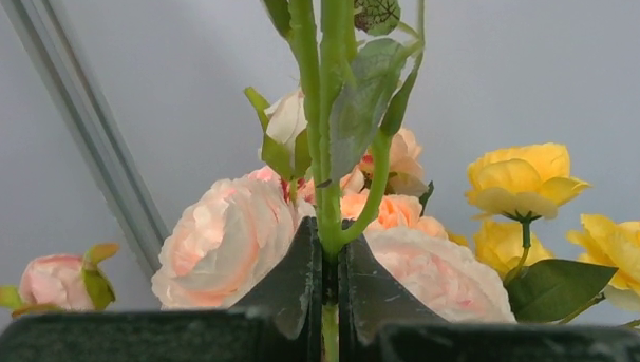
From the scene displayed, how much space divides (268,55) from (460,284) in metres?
0.304

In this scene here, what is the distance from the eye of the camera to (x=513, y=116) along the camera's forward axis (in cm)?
40.7

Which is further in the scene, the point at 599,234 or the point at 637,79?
the point at 637,79

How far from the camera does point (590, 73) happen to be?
1.236ft

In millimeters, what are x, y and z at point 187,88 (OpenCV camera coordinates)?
(-124, -88, 430)

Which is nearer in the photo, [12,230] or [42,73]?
[12,230]

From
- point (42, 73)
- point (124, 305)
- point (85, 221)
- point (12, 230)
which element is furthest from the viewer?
point (124, 305)

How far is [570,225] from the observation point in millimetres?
453

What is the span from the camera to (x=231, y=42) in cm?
40.2

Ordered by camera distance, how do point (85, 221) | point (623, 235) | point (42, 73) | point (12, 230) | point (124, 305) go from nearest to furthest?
point (623, 235) < point (12, 230) < point (42, 73) < point (85, 221) < point (124, 305)

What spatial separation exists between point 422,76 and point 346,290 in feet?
1.127

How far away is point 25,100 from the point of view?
15.54 inches

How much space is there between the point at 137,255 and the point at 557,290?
442 mm

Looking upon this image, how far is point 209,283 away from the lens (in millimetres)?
166

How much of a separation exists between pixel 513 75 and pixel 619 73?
3.39 inches

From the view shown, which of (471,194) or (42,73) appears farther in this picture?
(42,73)

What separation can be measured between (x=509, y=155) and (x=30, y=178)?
0.379 meters

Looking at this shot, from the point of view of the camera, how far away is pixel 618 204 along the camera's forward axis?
1.430ft

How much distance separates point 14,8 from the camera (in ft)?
1.243

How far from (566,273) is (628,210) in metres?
0.288

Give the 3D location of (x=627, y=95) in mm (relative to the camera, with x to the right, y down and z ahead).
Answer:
(265, -74, 381)

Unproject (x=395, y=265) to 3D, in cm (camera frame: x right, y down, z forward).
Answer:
(2.6, 2.9, 15.7)

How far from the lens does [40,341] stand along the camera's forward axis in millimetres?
33
